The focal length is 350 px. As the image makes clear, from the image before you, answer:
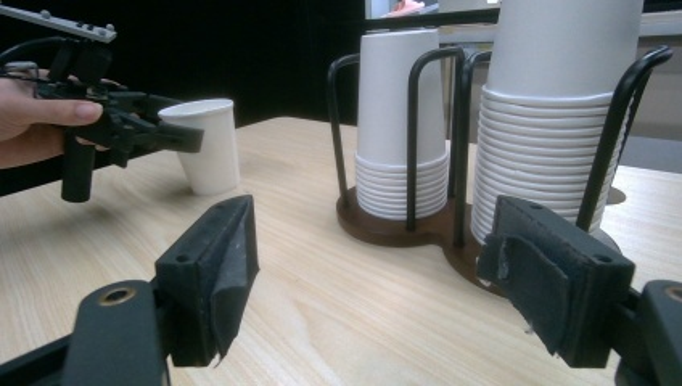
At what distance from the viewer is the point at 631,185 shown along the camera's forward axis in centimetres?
32.5

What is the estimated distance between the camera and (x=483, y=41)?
1482 millimetres

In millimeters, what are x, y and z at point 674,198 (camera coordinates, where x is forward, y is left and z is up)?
(295, -283, -5)

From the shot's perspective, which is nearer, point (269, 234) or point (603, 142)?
point (603, 142)

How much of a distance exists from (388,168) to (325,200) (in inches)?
4.05

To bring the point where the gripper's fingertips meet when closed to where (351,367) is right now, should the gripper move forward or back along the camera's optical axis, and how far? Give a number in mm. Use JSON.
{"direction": "forward", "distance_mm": 61}

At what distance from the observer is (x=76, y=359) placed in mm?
48

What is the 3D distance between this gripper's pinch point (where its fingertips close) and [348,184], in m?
0.259

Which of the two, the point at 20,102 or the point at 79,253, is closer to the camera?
the point at 20,102

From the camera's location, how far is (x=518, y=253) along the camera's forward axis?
0.086m

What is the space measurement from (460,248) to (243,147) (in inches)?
15.08

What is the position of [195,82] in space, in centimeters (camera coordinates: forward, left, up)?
(136.4, 56.7, 43.2)

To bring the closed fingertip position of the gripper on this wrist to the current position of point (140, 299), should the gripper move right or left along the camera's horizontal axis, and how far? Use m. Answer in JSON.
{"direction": "left", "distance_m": 0.044}

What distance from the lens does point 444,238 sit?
246mm

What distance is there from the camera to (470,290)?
0.213 meters

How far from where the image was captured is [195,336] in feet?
0.223

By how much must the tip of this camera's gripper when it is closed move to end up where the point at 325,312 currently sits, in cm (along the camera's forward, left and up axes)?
(9.5, 1.8, -6.5)

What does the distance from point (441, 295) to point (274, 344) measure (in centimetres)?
10.2

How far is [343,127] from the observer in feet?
1.881

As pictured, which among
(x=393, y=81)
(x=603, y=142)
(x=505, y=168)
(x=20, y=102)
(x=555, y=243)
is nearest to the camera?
(x=555, y=243)

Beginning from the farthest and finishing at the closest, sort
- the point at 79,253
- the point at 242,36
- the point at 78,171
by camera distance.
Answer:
the point at 242,36 > the point at 78,171 > the point at 79,253

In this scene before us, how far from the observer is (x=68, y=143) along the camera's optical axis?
314mm

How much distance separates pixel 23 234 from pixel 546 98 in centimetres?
44.6

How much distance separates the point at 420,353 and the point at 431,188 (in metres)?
0.126

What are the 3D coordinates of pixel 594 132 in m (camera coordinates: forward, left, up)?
(0.172, -0.125, 0.030)

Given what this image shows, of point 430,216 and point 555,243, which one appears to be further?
point 430,216

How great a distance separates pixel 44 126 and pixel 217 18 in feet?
4.004
